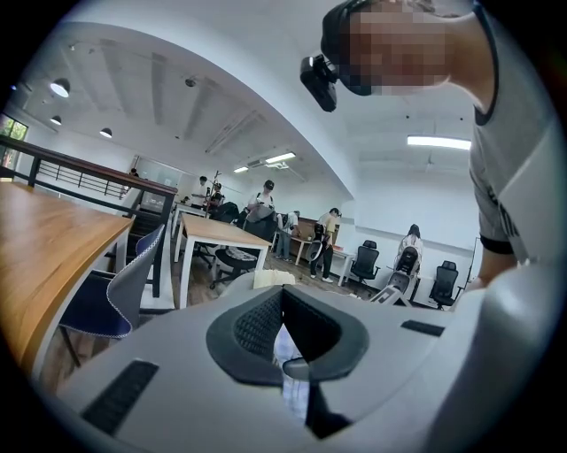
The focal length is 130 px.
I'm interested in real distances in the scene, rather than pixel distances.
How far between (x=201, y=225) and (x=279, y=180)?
4.364m

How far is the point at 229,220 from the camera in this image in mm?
2279

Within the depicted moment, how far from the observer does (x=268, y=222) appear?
5.938 ft

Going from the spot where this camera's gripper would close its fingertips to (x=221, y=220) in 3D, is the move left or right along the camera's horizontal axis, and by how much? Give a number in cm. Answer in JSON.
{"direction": "left", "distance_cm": 107.4}

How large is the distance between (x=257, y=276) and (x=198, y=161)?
6422mm

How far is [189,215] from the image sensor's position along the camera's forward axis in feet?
5.213

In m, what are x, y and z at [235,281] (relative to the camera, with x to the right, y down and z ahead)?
(-0.140, 0.176, 0.369)

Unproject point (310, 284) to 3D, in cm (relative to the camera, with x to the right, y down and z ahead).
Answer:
(52.2, 112.4, 228.2)

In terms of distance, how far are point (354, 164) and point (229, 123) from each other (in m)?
3.415

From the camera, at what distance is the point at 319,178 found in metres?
4.038

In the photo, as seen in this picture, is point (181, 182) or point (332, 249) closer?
point (332, 249)

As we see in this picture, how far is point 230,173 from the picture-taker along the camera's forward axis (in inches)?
231.71

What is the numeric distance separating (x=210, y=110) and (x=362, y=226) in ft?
16.065

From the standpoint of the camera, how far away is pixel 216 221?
1.820 m

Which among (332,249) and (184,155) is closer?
(332,249)

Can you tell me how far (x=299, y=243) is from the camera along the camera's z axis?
4.010 m

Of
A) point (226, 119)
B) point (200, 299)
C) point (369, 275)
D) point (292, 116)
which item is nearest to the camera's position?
point (200, 299)

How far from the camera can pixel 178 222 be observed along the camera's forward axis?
354.8cm

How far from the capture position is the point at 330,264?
8.735 ft

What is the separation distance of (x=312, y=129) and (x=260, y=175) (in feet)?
15.412

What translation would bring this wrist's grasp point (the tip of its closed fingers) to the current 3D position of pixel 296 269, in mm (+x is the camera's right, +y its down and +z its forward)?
(319, 1003, 2821)

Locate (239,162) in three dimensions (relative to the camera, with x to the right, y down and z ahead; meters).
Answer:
(-1.892, -2.734, 5.527)

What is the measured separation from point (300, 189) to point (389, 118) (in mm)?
3191

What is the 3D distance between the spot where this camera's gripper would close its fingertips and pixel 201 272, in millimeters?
1970

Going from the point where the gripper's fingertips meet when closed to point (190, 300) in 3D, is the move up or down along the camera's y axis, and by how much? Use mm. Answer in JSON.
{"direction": "down", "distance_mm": 701}

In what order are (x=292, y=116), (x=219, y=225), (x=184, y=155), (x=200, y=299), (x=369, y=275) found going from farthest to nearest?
(x=184, y=155)
(x=369, y=275)
(x=219, y=225)
(x=292, y=116)
(x=200, y=299)

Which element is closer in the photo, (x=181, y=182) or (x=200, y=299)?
(x=200, y=299)
